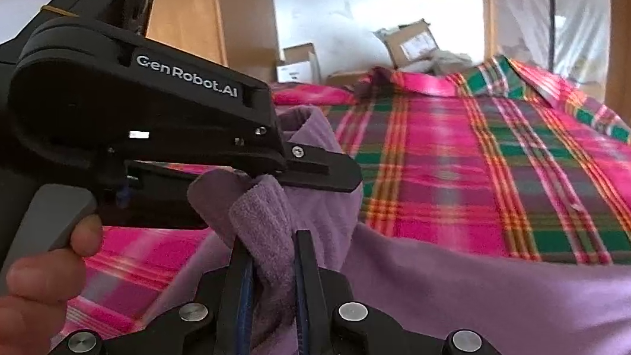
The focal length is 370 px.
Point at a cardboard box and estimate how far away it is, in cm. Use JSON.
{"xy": [300, 62], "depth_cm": 159.7}
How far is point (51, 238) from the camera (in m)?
0.099
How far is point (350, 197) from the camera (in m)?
0.163
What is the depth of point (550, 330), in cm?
15.5
